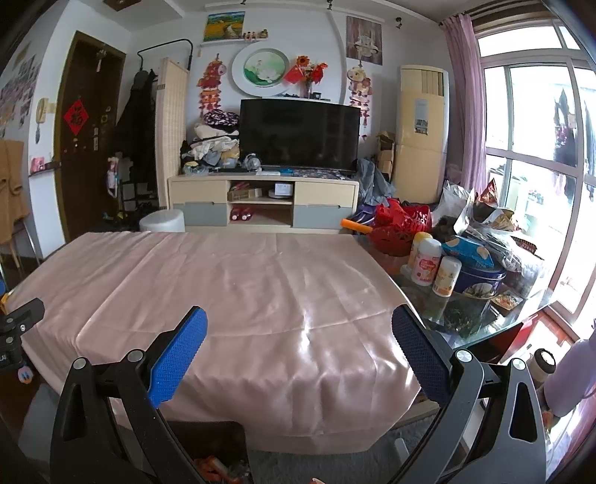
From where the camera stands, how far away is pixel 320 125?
73.43 inches

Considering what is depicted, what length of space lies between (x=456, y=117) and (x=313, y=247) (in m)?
2.034

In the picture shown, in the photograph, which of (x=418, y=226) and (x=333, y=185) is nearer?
(x=418, y=226)

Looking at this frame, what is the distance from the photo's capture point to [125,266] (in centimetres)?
45.5

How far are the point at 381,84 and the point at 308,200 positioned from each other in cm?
151.2

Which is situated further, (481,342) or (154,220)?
(154,220)

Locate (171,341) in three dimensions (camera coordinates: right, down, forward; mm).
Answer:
(-52, 40, 78)

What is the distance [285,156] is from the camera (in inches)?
75.47

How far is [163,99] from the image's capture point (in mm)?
1226

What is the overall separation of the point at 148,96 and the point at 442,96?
2698mm

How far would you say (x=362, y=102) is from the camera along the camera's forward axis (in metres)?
1.886

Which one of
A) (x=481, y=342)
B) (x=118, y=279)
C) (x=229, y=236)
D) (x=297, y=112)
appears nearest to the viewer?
(x=481, y=342)

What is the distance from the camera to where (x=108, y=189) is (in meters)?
1.720

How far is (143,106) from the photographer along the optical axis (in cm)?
153.8

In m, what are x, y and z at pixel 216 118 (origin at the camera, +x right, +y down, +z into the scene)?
(-0.704, -1.097, 1.690)

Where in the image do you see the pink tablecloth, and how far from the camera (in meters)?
[238,298], 0.406 meters

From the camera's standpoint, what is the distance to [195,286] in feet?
1.401

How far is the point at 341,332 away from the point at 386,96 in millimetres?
2395
